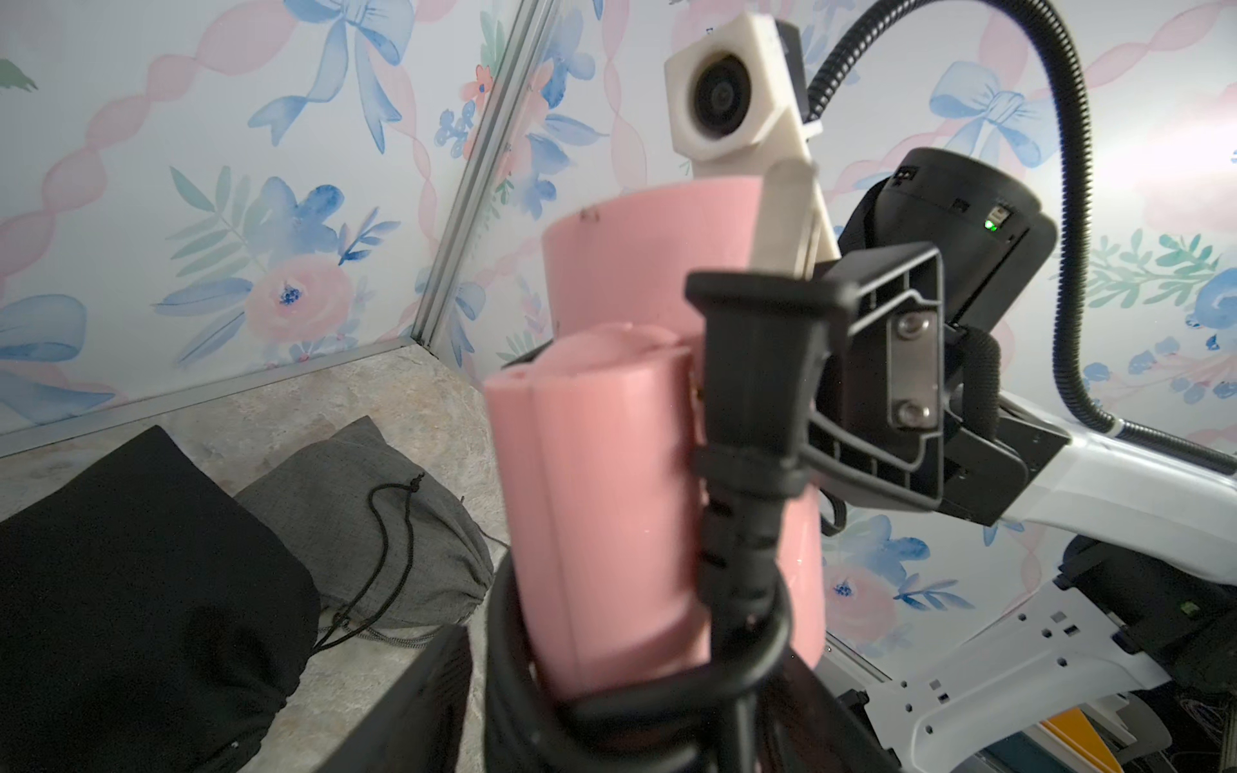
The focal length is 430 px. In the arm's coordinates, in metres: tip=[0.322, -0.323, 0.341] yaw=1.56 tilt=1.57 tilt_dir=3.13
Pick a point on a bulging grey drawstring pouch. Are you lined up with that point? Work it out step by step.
Bulging grey drawstring pouch: at (338, 507)
Going straight down, the gripper lands: below the picture
Offset right in the picture ≈ -0.134 m
Offset up in the picture ≈ 0.235 m
Picture right, in the arm's axes = (cos(yaw), sin(yaw)) = (cos(1.56), sin(1.56)) = (0.011, 1.000)
Picture up, in the arm's axes = (-sin(yaw), cos(yaw)) = (-1.000, 0.011)
Move = offset right · picture right + offset up · picture up = -0.134 · (0.011, 1.000) + 0.235 · (-1.000, 0.011) = (-0.236, -0.131) m
Goal = tip + move = (0.322, -0.323) + (-0.236, -0.131) = (0.086, -0.454) m
Length of the move = √((-0.236)² + (-0.131)²) = 0.270 m
Lined up (within 0.02 m)? 0.270 ≥ 0.02, so no
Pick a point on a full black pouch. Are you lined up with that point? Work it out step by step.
Full black pouch: at (134, 588)
Going straight down, the gripper lands: below the picture
Offset right in the picture ≈ -0.187 m
Offset up in the picture ≈ 0.110 m
Picture right, in the arm's axes = (cos(yaw), sin(yaw)) = (cos(1.56), sin(1.56)) = (0.011, 1.000)
Picture up, in the arm's axes = (-sin(yaw), cos(yaw)) = (-1.000, 0.011)
Move = offset right · picture right + offset up · picture up = -0.187 · (0.011, 1.000) + 0.110 · (-1.000, 0.011) = (-0.112, -0.186) m
Goal = tip + move = (0.322, -0.323) + (-0.112, -0.186) = (0.210, -0.509) m
Length of the move = √((-0.112)² + (-0.186)²) = 0.217 m
Lined up (within 0.02 m)? 0.217 ≥ 0.02, so no
